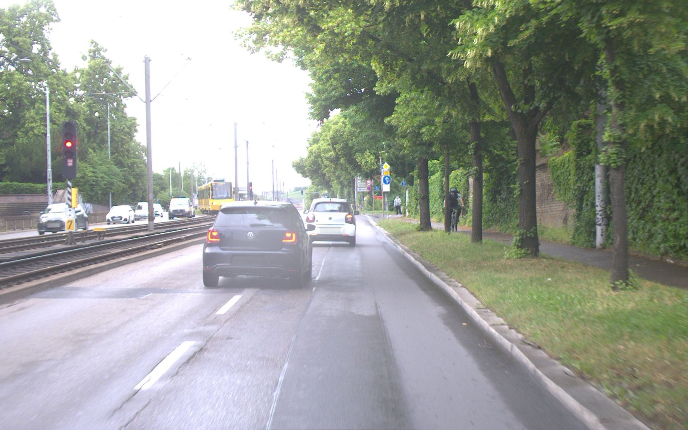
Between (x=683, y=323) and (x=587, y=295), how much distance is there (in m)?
3.49

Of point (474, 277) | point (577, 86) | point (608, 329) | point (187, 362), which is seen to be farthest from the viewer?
point (577, 86)

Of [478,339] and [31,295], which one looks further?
[31,295]

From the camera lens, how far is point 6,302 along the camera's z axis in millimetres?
16710

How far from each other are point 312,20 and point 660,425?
64.1 feet

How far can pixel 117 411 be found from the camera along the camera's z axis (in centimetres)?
851

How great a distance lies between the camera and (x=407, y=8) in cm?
2470

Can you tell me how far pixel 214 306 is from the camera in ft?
53.2

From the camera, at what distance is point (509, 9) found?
61.3 ft

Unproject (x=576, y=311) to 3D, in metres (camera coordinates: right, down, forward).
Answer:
(2.51, 1.07, 13.14)

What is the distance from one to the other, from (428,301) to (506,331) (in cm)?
438

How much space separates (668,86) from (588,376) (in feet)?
34.7

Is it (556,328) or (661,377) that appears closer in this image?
(661,377)

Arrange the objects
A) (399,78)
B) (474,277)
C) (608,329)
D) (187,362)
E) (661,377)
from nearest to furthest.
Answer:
(661,377) < (187,362) < (608,329) < (474,277) < (399,78)

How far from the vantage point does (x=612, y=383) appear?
924 centimetres

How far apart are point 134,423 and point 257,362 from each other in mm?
3025

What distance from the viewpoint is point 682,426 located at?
740 centimetres

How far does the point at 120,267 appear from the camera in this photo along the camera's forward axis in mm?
24038

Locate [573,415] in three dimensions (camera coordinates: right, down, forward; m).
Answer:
(1.62, 1.42, 8.60)

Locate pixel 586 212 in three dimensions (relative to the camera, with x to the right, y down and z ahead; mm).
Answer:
(6425, 42, 32279)

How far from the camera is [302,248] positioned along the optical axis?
1933cm

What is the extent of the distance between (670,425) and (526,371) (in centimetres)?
310

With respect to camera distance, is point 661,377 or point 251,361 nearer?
point 661,377
